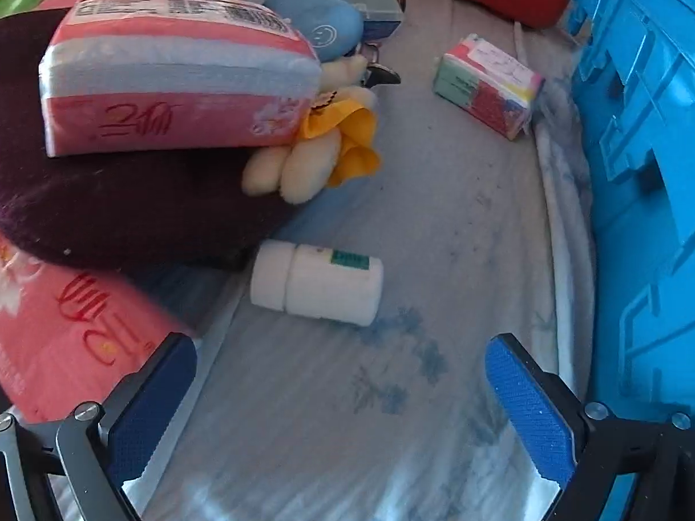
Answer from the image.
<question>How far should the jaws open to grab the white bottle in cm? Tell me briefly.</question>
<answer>About 3.3 centimetres, judging by the image.</answer>
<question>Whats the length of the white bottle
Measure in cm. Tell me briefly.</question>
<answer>It measures roughly 5.8 centimetres.</answer>
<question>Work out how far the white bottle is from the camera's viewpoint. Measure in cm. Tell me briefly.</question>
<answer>Close to 15.3 centimetres.</answer>
